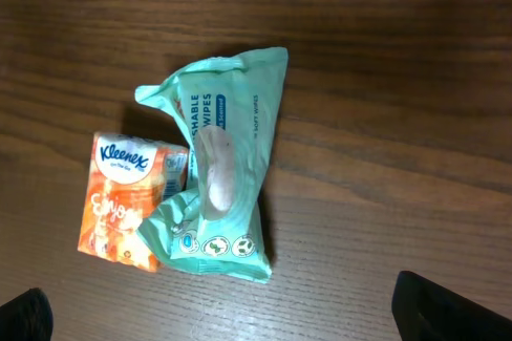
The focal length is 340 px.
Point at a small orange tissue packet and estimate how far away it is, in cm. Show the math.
Pixel: (139, 166)
Edges: (120, 261), (143, 138)
Size in pixels = √((143 - 120)² + (261 - 138)²) = 125 px
Physical size ≈ 7.2 cm
Distance from the camera = focal length × physical size / size in pixels = 340 × 7.2 / 125 = 19.6 cm
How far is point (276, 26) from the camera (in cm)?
19.2
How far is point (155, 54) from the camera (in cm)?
21.3
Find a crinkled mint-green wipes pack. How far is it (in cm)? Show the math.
Pixel: (199, 232)
Edges: (195, 273), (213, 57)
Size in pixels = √((213 - 195)² + (273 - 57)²) = 217 px
Physical size ≈ 11.3 cm
Distance from the camera = focal length × physical size / size in pixels = 340 × 11.3 / 217 = 17.7 cm
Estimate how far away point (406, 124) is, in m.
0.178
